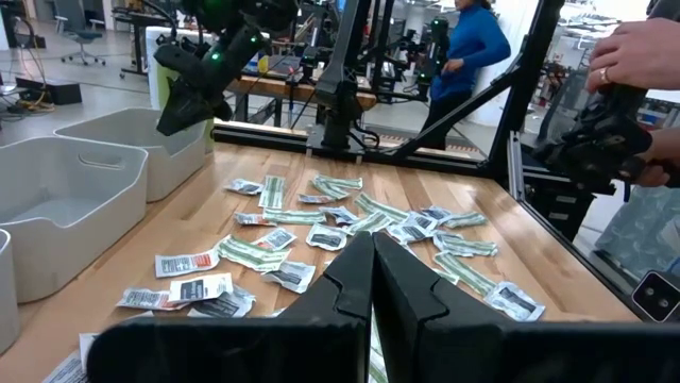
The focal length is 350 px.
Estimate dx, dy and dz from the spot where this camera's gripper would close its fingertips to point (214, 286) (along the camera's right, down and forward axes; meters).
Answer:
(-0.133, 0.069, 0.220)

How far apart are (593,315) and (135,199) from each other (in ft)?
1.73

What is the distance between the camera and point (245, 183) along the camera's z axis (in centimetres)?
56.7

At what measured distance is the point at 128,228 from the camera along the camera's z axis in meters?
0.38

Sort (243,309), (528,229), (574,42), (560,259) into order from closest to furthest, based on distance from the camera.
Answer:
(243,309) < (560,259) < (528,229) < (574,42)

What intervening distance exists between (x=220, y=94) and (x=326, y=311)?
0.52 metres

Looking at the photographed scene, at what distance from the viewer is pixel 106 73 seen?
4361 millimetres

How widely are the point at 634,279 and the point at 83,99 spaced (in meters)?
5.04

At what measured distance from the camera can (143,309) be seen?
0.30 m

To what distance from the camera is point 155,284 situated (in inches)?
12.95

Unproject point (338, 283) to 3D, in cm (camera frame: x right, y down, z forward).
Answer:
(-0.1, 1.8, 7.1)

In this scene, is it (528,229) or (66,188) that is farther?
(528,229)

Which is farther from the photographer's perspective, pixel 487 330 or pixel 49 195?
pixel 49 195

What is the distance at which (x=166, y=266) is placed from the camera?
354 mm

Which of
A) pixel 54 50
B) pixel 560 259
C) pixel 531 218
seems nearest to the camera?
pixel 560 259

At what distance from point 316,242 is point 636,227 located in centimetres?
262.6

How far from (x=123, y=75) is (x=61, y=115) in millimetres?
1577

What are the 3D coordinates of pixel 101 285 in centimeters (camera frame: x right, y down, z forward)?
(-22.5, 8.5, 31.8)

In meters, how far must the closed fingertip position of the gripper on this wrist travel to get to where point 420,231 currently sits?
0.40

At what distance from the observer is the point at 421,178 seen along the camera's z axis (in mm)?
714

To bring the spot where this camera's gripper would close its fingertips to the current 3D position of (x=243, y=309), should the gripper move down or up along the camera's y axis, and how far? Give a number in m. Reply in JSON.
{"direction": "down", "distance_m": 0.085}

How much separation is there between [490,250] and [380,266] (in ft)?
1.45

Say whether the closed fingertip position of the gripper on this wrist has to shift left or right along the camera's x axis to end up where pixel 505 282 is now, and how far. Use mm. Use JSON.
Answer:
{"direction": "right", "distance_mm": 184}

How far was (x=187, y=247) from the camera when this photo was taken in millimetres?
391

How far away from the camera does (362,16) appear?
0.66 meters

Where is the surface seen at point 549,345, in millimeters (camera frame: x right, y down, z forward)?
(21, 15, 35)

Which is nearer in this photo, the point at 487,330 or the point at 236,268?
the point at 487,330
